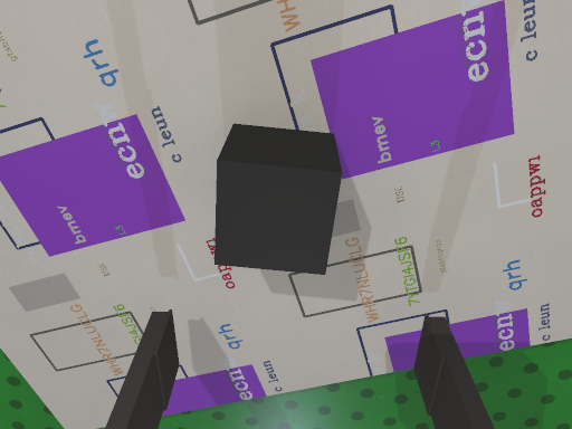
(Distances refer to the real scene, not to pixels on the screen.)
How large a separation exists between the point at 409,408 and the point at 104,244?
0.129 meters

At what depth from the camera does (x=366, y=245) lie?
0.122 m

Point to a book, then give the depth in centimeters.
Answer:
(410, 208), 11.7 centimeters

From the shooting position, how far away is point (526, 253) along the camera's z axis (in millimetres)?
122

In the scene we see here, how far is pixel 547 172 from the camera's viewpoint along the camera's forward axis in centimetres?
11.1

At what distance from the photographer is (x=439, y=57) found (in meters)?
0.099

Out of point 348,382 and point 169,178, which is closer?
point 169,178

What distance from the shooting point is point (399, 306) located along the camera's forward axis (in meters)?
0.132

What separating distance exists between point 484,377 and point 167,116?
5.64 inches

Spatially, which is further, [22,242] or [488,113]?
[22,242]

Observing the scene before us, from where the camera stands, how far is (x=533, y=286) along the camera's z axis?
0.127 meters

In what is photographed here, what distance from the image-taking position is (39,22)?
0.098m

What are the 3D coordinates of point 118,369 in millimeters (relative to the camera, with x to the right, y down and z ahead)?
(-54, 50, 147)

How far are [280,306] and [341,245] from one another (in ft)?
0.089

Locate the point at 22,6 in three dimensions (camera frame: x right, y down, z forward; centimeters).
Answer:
(-5.6, -4.5, 9.7)

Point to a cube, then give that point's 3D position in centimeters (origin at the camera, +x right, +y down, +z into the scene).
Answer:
(276,199), at (-0.2, -0.3, 9.0)

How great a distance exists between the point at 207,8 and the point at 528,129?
0.078 metres

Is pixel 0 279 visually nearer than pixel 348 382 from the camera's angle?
Yes

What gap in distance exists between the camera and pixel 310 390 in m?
0.172
